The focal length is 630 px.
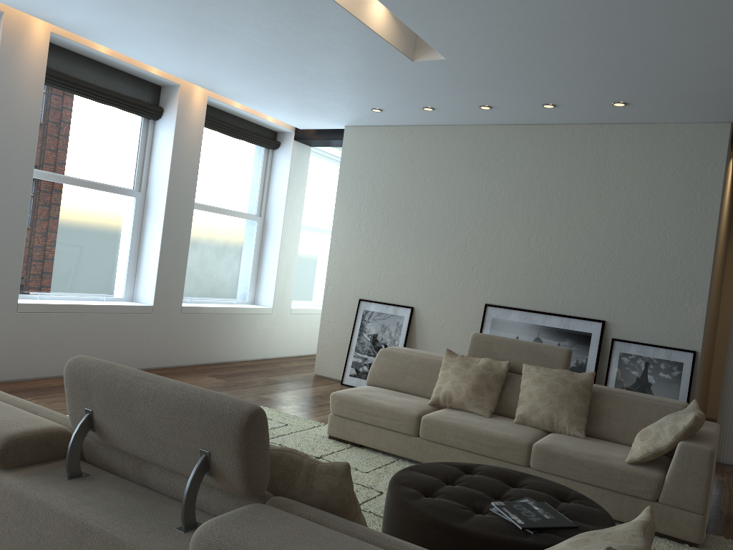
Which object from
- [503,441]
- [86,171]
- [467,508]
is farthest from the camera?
[86,171]

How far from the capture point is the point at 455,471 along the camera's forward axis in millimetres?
3277

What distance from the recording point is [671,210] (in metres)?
5.70

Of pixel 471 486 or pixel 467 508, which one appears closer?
pixel 467 508

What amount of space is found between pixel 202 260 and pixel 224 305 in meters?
0.62

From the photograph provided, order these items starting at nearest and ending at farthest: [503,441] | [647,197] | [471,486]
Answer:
1. [471,486]
2. [503,441]
3. [647,197]

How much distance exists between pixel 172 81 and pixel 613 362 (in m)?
5.15

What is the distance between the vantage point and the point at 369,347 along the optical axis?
23.3 feet

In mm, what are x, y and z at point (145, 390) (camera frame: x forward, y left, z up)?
(1829, 636, -333)

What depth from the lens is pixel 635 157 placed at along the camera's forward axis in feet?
19.3

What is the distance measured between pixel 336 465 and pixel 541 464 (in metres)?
2.66

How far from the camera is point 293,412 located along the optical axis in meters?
5.62

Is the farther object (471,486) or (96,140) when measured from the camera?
(96,140)

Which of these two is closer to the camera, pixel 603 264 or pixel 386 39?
pixel 386 39

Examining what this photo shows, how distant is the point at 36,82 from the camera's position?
5331 millimetres

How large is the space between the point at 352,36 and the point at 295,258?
4.38 m

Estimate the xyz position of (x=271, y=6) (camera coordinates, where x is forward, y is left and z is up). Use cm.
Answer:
(424, 63, 179)

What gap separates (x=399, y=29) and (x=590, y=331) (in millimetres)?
3249

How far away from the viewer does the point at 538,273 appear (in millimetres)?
6285

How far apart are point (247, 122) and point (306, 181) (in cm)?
117

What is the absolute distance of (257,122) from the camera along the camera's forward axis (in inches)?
316

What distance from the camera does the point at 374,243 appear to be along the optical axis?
23.8 ft

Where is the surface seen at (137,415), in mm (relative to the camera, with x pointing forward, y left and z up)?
(1851, 669, -408)
